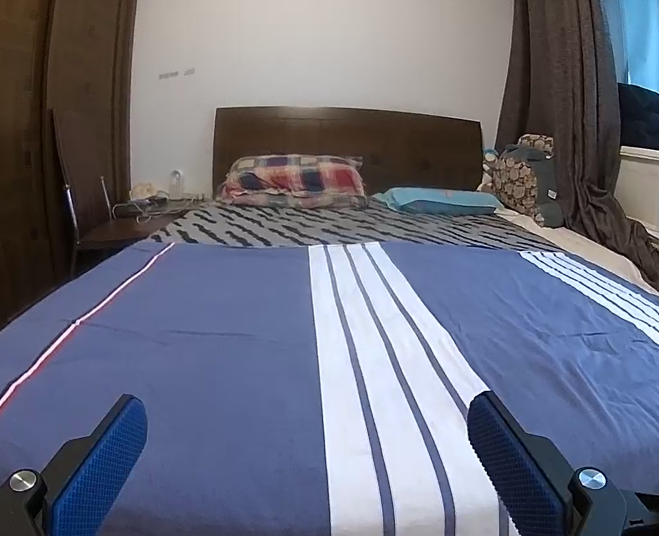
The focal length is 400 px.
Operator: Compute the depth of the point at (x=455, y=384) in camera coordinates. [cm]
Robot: About 45.0 centimetres.
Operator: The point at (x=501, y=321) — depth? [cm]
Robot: About 63.5 centimetres.
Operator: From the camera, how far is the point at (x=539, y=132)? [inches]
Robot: About 72.9 inches.
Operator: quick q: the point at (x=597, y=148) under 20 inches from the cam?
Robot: No.
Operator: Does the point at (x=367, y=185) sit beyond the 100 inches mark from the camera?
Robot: No.
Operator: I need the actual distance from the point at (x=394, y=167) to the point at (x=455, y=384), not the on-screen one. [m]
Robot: About 1.780 metres.
